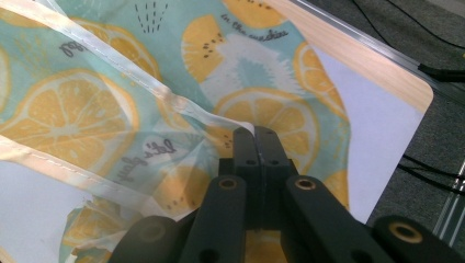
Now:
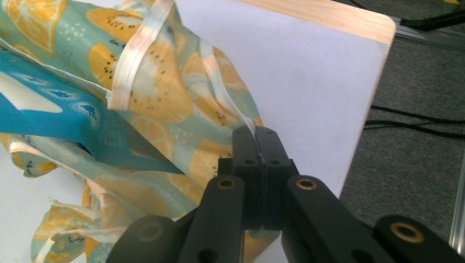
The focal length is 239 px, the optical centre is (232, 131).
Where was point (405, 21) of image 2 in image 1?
[423, 66]
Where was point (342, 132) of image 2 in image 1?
[368, 188]
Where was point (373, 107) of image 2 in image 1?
hidden
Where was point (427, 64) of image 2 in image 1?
[433, 112]
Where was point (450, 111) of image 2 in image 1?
[443, 162]
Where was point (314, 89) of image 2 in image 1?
[350, 141]
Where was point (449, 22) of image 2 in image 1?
[463, 79]
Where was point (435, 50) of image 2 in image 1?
[444, 102]
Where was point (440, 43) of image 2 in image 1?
[450, 96]
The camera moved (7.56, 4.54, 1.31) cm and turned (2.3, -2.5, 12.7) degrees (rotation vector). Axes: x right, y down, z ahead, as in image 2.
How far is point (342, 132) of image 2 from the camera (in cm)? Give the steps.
In image 1: (368, 188)
Lens distortion: small
Without the rotation = (368, 188) rotated by (-2.3, 2.5, -12.7) degrees = (394, 166)
Parallax in x = 394 - 342 = 52 px
Pixels from centre = 394 - 232 = 162 px
Depth = (focal length * move right - pixels from centre * move ahead) / parallax = (239 * 7.56 - 162 * 1.31) / 52 = (1806.84 - 212.22) / 52 = 1594.62 / 52 = 30.7 cm
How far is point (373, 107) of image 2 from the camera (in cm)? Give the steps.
In image 1: hidden, so can't triangulate
Depth: about 97.2 cm
